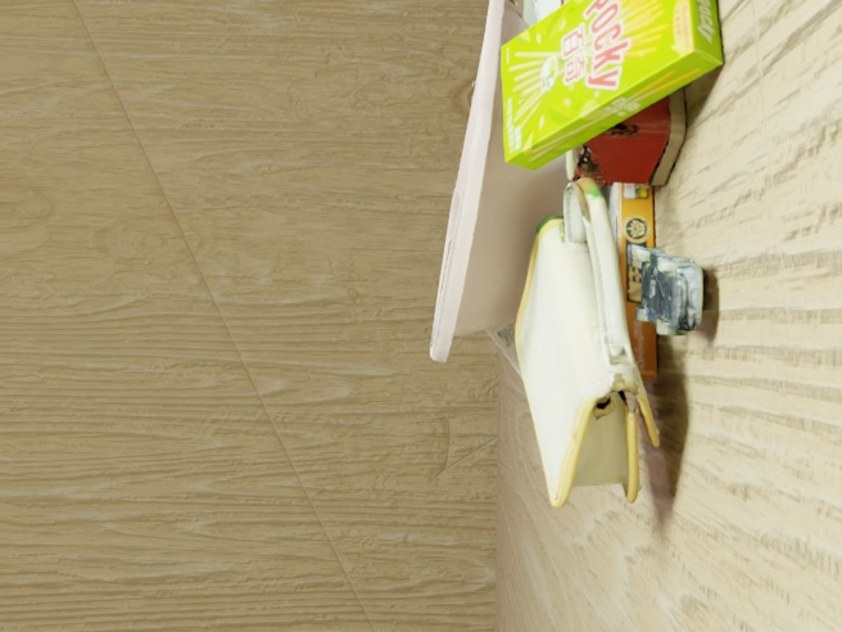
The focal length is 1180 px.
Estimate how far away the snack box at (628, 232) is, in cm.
83.5
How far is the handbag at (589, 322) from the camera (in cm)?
73.3
